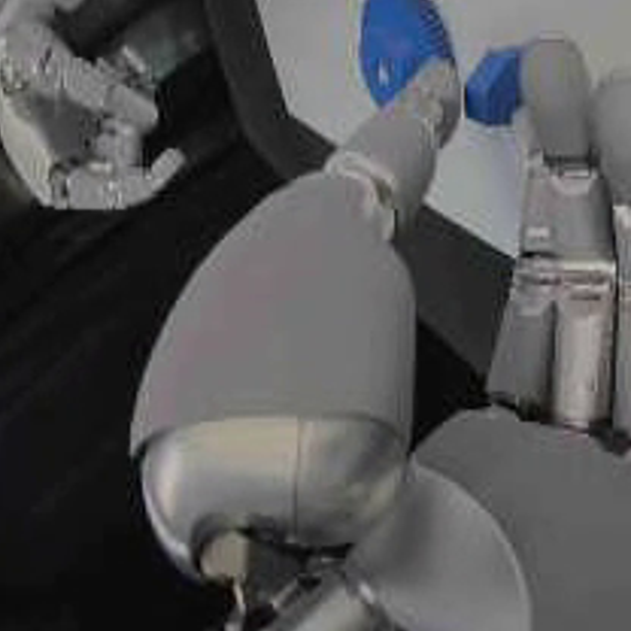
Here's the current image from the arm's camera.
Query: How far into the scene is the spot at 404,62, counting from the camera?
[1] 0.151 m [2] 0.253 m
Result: 1
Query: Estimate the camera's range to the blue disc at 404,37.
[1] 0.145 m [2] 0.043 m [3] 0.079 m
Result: 1
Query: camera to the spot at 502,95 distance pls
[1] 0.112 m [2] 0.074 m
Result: 1
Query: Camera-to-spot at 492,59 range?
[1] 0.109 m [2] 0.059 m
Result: 1
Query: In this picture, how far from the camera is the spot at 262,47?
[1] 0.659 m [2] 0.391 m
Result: 2
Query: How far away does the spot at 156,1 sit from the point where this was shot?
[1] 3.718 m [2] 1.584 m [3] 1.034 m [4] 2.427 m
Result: 3
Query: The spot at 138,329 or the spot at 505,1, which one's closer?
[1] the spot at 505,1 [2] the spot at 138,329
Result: 1
